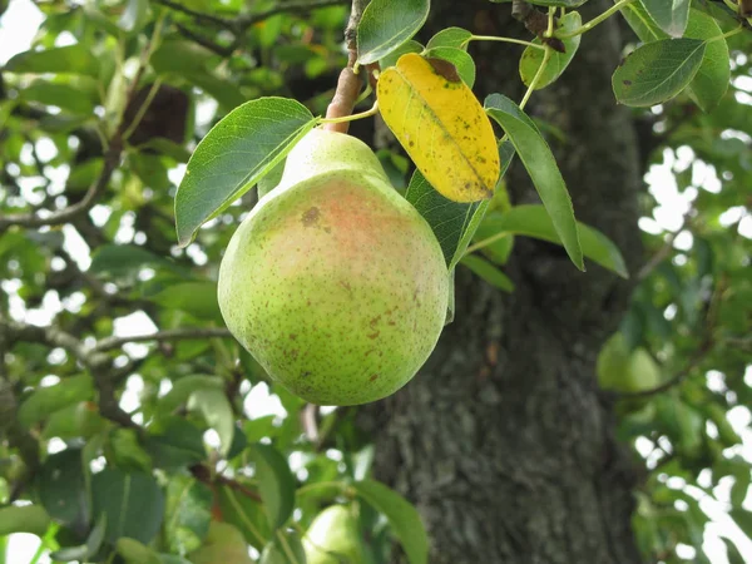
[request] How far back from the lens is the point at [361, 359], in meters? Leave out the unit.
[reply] 0.438
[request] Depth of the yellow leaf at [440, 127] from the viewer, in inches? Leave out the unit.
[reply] 17.2
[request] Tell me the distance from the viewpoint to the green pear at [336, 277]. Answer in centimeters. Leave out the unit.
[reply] 43.0
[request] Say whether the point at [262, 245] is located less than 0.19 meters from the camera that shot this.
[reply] no
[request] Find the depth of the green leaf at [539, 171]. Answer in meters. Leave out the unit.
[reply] 0.436
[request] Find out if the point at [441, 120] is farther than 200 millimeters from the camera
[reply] yes
